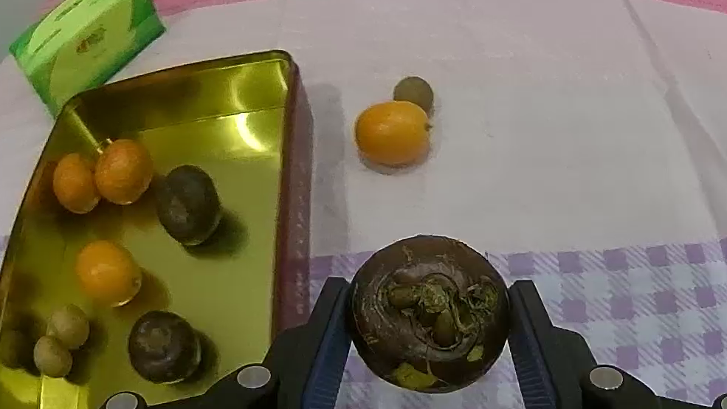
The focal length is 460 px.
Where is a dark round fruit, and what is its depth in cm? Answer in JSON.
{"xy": [430, 313], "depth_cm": 10.0}
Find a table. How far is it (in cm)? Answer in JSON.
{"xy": [574, 86], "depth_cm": 29.1}
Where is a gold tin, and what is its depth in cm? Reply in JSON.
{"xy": [249, 94], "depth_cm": 27.0}
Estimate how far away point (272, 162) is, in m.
0.26
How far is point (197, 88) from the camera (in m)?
0.26
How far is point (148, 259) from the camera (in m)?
0.22
